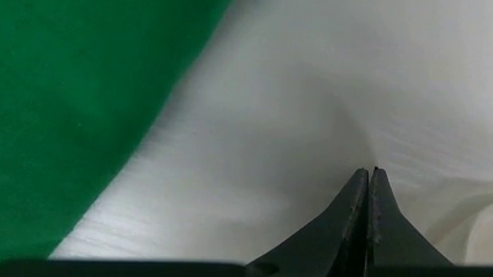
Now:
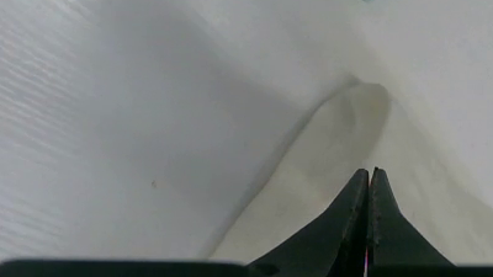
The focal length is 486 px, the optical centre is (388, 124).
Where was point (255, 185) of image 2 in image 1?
out of view
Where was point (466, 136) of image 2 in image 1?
out of view
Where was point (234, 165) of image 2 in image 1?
out of view
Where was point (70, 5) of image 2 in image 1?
out of view
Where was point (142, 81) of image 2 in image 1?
out of view
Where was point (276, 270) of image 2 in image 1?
on the gripper
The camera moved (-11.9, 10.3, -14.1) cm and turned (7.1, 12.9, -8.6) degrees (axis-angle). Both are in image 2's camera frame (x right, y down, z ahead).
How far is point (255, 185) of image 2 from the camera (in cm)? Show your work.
Same point in image 1: out of view, so can't triangulate
Depth by eye ≈ 23.7 cm
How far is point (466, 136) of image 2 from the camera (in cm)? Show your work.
Same point in image 1: out of view, so can't triangulate
Depth by eye ≈ 28.8 cm
